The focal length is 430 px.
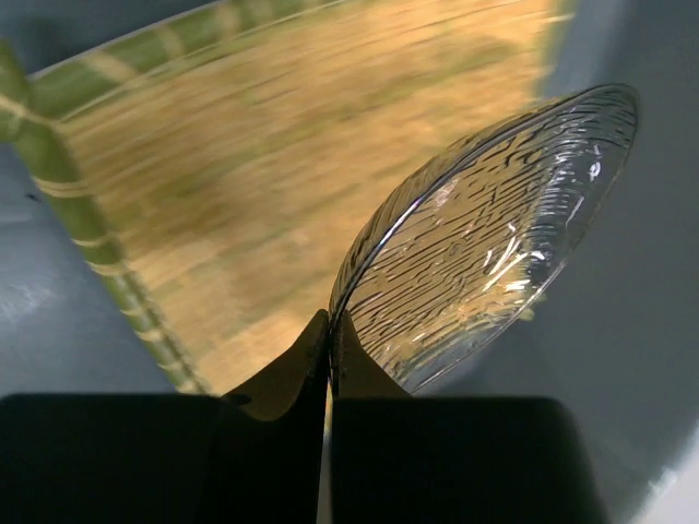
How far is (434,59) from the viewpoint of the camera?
0.157 metres

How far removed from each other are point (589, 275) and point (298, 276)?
0.194 metres

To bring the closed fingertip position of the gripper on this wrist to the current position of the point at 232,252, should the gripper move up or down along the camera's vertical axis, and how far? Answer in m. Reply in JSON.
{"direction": "up", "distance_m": 0.021}

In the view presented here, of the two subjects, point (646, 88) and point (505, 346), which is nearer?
point (646, 88)

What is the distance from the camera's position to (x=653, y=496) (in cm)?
26.0

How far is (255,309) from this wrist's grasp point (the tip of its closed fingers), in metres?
0.039

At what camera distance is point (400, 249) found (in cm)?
14.2

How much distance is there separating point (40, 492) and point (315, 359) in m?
0.068

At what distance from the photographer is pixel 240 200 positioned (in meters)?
0.143

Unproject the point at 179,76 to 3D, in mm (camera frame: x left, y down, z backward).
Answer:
(46, -51, -115)

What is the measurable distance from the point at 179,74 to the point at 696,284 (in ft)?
0.870

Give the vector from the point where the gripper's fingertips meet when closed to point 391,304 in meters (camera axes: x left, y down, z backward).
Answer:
(-0.022, -0.003, -0.010)

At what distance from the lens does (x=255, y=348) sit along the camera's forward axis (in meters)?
0.184

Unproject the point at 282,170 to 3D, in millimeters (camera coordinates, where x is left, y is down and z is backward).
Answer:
(23, -32, -145)

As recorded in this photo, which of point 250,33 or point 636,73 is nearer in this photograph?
point 250,33

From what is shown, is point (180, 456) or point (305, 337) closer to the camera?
point (180, 456)

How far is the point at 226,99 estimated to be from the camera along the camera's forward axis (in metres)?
0.124

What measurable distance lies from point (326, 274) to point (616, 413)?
218 millimetres

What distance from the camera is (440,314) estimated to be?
0.185 meters

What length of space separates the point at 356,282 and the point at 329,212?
2.00 inches

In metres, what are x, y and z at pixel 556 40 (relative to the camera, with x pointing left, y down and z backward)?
(-0.093, -0.102, -0.192)

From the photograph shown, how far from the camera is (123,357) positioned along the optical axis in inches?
6.26

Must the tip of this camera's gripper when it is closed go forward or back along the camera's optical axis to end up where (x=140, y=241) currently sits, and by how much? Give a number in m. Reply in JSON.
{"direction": "back", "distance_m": 0.019}

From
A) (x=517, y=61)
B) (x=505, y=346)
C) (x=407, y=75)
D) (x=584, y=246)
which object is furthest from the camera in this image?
(x=505, y=346)

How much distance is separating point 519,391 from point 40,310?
0.300m

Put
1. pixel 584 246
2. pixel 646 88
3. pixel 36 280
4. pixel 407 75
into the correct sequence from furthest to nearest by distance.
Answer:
1. pixel 584 246
2. pixel 646 88
3. pixel 407 75
4. pixel 36 280

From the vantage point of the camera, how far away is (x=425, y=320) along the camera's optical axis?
0.593 feet
